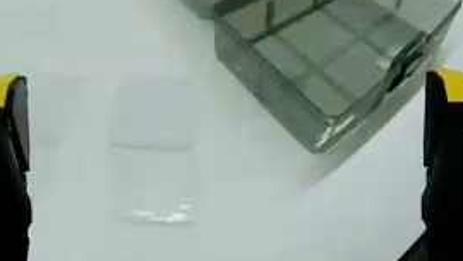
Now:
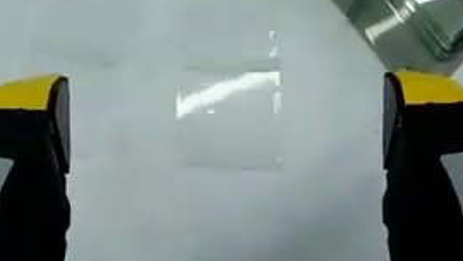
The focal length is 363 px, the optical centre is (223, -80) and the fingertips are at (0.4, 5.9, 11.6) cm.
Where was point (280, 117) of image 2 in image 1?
[192, 185]
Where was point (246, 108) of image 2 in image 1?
[163, 178]
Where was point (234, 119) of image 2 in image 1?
[153, 188]
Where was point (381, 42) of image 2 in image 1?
[285, 118]
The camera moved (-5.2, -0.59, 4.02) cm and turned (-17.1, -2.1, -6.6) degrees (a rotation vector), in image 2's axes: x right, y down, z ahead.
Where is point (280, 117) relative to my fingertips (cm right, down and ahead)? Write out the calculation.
In image 1: (192, 185)
Lens distortion: too large to triangulate
Depth: about 15.7 cm
Right of the camera: about 2.8 cm
Down from the camera: about 9.6 cm
From the fingertips = (right, down, depth) - fingertips = (2.8, 9.6, 15.7) - (0.4, 5.9, 11.6) = (2.4, 3.7, 4.1) cm
If I closed now, would that point be between the fingertips? no
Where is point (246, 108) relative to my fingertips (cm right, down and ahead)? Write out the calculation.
In image 1: (163, 178)
Lens distortion: too large to triangulate
Depth: about 16.0 cm
Right of the camera: about 1.1 cm
Down from the camera: about 9.2 cm
From the fingertips = (right, down, depth) - fingertips = (1.1, 9.2, 16.0) - (0.4, 5.9, 11.6) = (0.7, 3.3, 4.4) cm
If I closed now, would that point be between the fingertips? no
